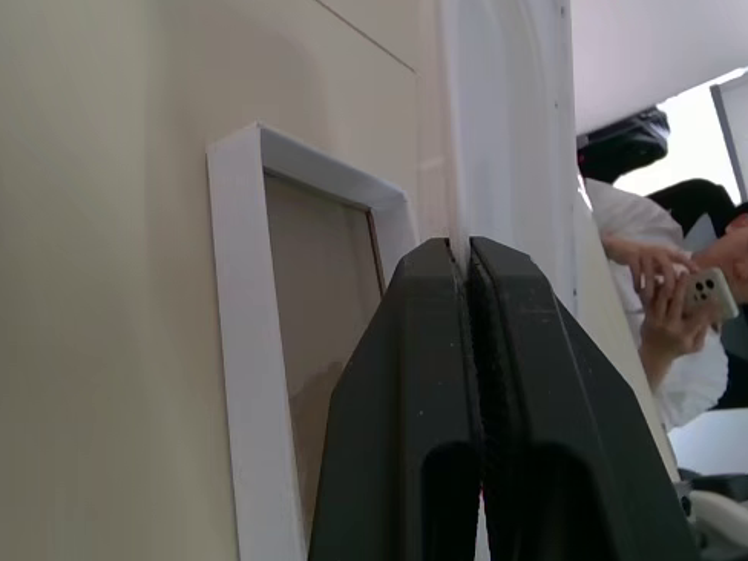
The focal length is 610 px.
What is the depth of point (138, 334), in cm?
14.7
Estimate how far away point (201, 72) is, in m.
0.204
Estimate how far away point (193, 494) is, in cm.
14.3
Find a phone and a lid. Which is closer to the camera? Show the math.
Phone: pixel (705, 285), depth ≈ 84.2 cm
Lid: pixel (529, 157), depth ≈ 17.6 cm
Compare the depths: 17.6 < 84.2
Closer to the camera: lid
